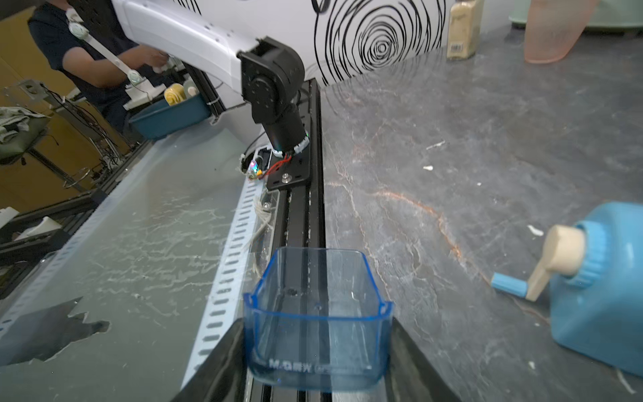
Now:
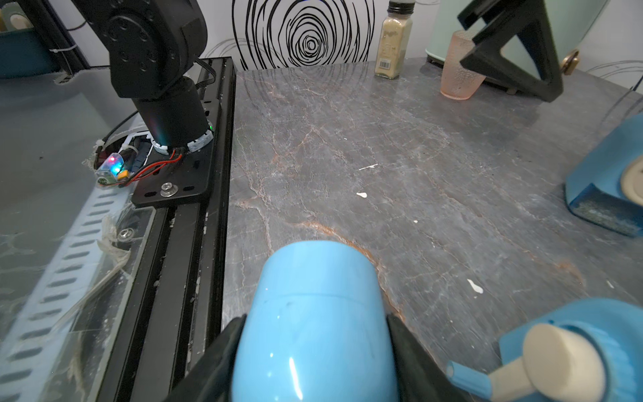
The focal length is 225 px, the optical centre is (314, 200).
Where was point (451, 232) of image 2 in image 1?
[516, 190]
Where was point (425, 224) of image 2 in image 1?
[488, 186]
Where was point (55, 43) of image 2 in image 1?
[209, 98]
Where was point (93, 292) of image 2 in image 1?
[255, 235]
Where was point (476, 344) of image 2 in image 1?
[528, 270]
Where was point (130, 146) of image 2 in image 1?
[258, 155]
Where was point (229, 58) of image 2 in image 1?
[313, 79]
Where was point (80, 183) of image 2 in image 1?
[237, 180]
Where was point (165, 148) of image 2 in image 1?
[280, 153]
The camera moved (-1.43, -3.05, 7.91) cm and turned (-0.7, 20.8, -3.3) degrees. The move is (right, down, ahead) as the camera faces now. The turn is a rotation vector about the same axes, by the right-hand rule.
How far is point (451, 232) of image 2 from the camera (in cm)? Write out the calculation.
Same point in image 1: (516, 190)
Lens distortion: small
With the camera's turn undone = (516, 190) rotated by (0.7, -20.8, 3.3) degrees = (401, 197)
Disparity in x = 401 − 451 = -50 px
Pixels from centre = 401 − 314 = 87 px
Depth = (focal length × move right − pixels from centre × move ahead) / disparity = (225 × (-1.43) − 87 × 7.91) / (-50) = (-321.75 − 688.17) / (-50) = -1009.92 / (-50) = 20.2 cm
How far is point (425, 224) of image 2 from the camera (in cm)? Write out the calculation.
Same point in image 1: (488, 186)
Lens distortion: small
With the camera's turn undone = (488, 186) rotated by (0.7, -20.8, 3.3) degrees = (383, 192)
Disparity in x = 383 − 425 = -42 px
Pixels from centre = 383 − 314 = 69 px
Depth = (focal length × move right − pixels from centre × move ahead) / disparity = (225 × (-1.43) − 69 × 7.91) / (-42) = (-321.75 − 545.79) / (-42) = -867.54 / (-42) = 20.7 cm
